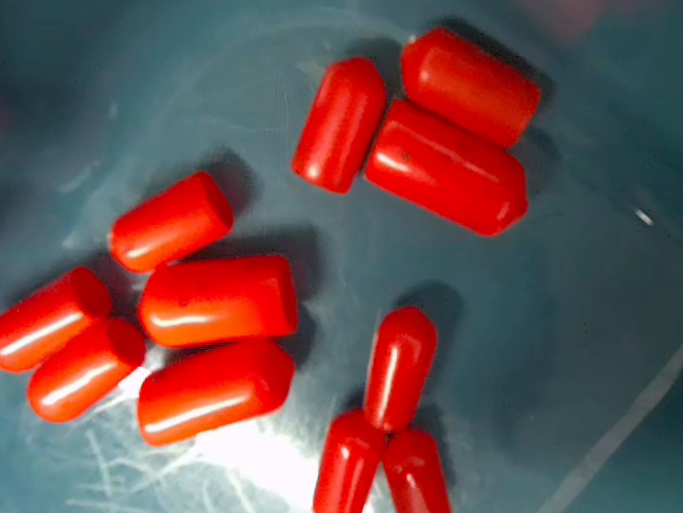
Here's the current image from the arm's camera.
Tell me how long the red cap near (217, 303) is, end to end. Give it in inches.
Roughly 0.9 in
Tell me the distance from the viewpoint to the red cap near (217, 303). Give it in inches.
Roughly 3.7 in
